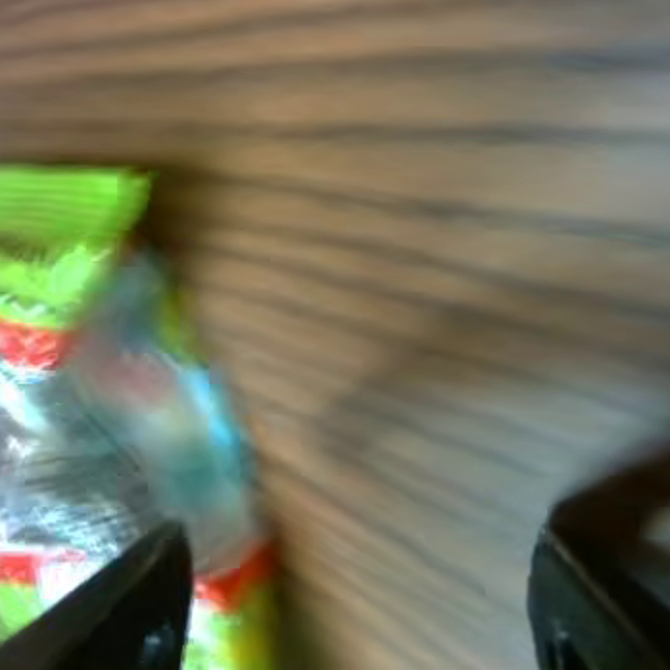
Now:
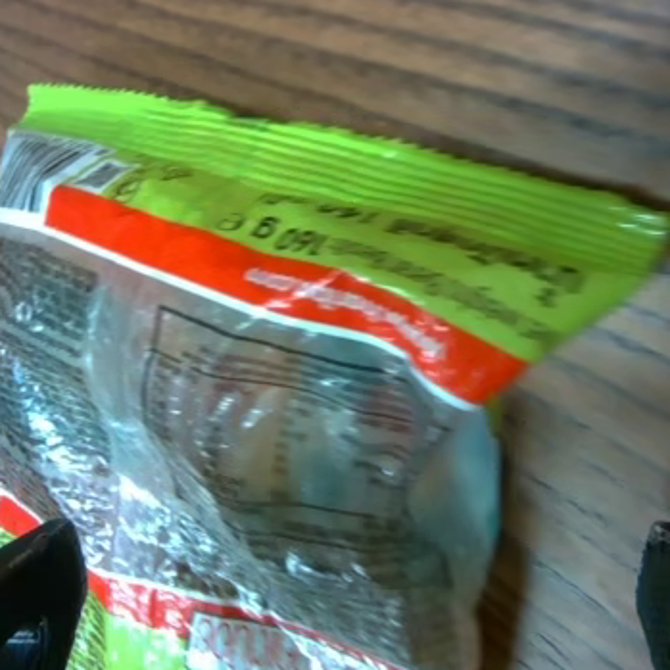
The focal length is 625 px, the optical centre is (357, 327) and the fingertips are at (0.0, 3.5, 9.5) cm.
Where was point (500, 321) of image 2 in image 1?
[16, 302]
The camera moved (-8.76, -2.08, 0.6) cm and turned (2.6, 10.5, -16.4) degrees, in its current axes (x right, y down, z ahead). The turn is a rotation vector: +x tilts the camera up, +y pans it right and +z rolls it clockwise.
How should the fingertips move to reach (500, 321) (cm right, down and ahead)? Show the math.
Match in image 1: (16, 302)
Lens distortion: small
With the camera's turn undone = (16, 302) rotated by (-2.6, -10.5, 16.4) degrees = (-127, 204)
Disparity in x = -127 - 500 = -627 px
Pixels from centre = -127 - 357 = -484 px
Depth = (focal length × move right - pixels from centre × move ahead) / disparity = (625 × (-8.76) - (-484) × 0.6) / (-627) = (-5475 - (-290.4)) / (-627) = -5184.6 / (-627) = 8.3 cm
Right of the camera = (x - centre x) × depth / focal length = (500 - 357) × 8.3 / 625 = 1.9 cm
Down from the camera = (y - centre y) × depth / focal length = (321 - 327) × 8.3 / 625 = -0.1 cm
From the fingertips = (right, down, depth) - fingertips = (1.9, -0.1, 8.3) - (0.0, 3.5, 9.5) = (1.9, -3.6, -1.2) cm
Between the fingers? no
